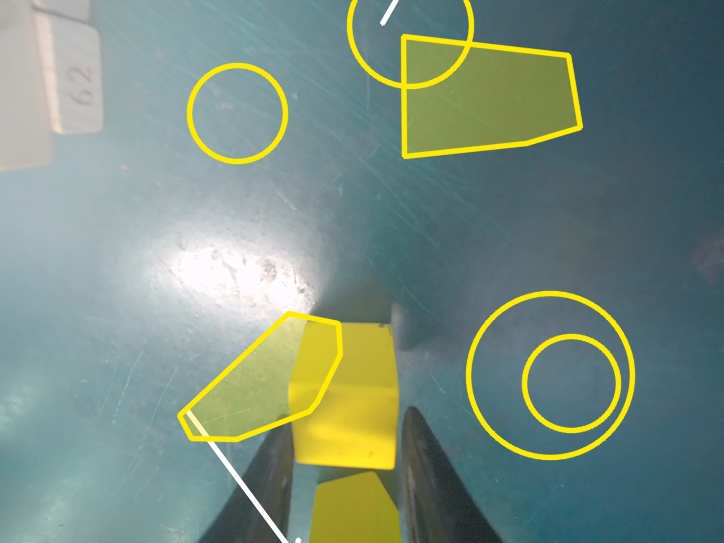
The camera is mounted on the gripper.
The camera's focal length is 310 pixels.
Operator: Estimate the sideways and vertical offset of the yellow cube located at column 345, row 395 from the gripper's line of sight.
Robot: right by 0.2 centimetres, then up by 1.7 centimetres
